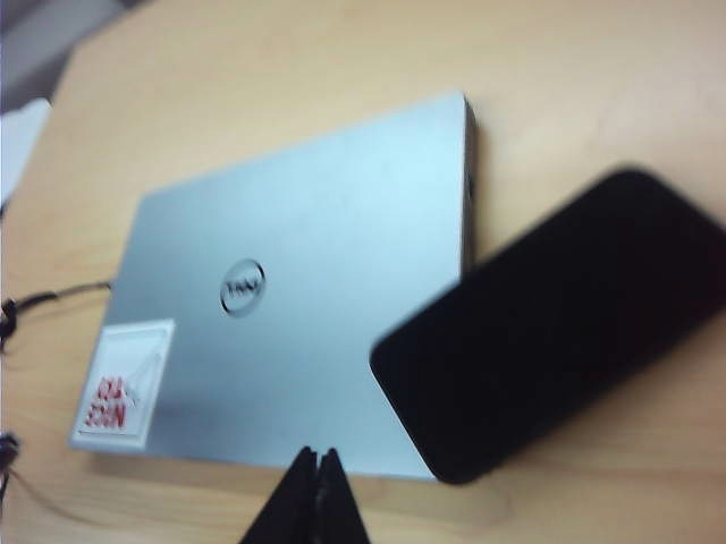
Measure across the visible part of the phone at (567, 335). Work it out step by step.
Physical span ~ 8.0 cm
Edge pixels: (505, 247), (607, 392)
Span in the image = sqrt((607 - 505)**2 + (392 - 247)**2) = 177 px
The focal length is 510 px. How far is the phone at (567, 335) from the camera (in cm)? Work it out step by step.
Distance = focal length * physical span / span in the image = 510 * 8.0 / 177 = 23.1 cm
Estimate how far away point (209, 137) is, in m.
0.500
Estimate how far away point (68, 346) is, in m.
0.490
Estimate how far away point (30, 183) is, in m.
0.713
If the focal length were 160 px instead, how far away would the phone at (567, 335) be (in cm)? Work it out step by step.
Distance = focal length * physical span / span in the image = 160 * 8.0 / 177 = 7.2 cm
